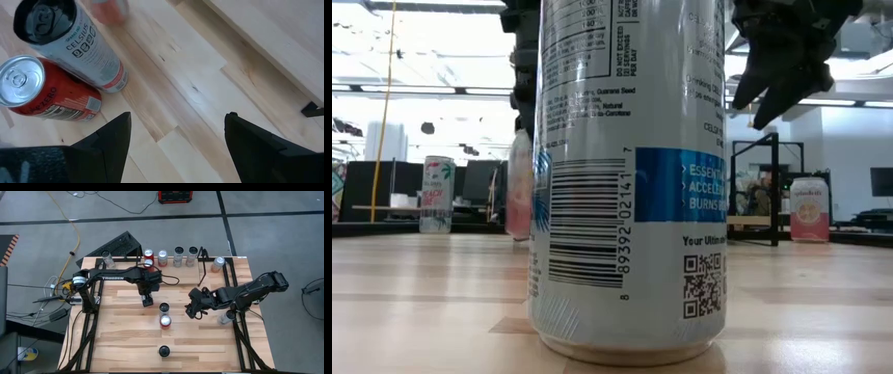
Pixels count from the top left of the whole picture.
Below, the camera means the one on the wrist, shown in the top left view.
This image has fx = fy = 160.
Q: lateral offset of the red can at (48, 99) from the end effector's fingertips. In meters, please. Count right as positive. -0.131
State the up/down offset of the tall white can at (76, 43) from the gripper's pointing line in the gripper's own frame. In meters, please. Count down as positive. -0.046
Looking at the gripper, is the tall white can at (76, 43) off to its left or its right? left
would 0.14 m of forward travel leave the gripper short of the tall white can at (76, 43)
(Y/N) N
